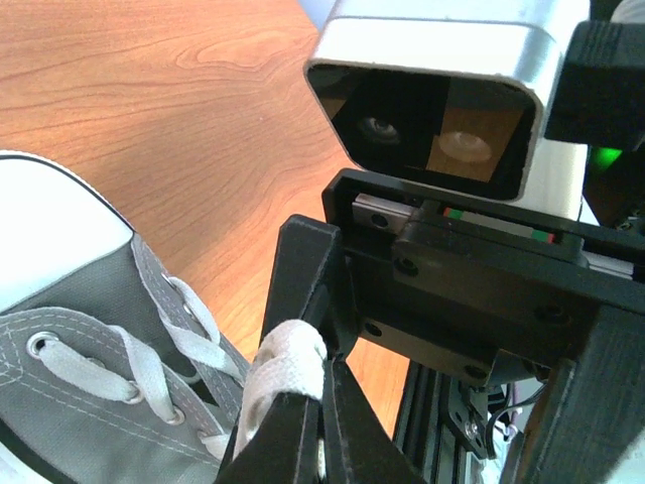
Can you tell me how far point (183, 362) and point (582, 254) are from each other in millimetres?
130

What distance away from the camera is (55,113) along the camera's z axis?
0.677ft

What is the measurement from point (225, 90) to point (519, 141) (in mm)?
303

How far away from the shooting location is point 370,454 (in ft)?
0.179

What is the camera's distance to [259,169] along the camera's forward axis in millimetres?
316

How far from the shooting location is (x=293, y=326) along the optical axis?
0.095m

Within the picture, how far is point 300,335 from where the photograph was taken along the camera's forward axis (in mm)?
92

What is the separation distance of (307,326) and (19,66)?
217mm

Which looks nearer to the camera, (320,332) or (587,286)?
(587,286)

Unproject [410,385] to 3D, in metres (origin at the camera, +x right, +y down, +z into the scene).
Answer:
(0.081, 0.124, 0.345)

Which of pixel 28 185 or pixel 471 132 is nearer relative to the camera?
pixel 471 132

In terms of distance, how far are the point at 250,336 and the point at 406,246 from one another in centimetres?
15.6

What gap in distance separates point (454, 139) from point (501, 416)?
1.452 ft

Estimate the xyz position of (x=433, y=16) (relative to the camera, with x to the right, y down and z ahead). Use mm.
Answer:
(19, -37, 63)

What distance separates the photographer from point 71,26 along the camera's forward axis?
0.238m

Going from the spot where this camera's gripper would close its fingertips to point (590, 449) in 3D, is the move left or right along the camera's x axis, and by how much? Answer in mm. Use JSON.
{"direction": "right", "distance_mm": 51}

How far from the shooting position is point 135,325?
14.0cm

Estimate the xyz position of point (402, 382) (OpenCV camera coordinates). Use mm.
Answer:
(72, 118, 336)

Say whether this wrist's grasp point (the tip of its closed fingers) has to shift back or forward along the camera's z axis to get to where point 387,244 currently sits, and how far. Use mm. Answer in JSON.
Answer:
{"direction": "forward", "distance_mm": 35}

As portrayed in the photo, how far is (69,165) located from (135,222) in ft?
0.138

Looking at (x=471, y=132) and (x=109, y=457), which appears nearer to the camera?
(x=471, y=132)

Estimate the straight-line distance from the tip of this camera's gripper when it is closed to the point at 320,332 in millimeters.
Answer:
31

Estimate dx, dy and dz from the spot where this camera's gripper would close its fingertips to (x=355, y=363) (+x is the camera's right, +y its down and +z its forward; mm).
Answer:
(27, 57, 206)

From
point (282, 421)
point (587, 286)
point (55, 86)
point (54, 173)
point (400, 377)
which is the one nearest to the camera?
point (282, 421)

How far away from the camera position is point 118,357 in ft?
0.434

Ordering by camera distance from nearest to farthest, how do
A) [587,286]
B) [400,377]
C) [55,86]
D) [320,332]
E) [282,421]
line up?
[282,421] → [587,286] → [320,332] → [55,86] → [400,377]

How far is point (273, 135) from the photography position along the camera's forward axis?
1.160 feet
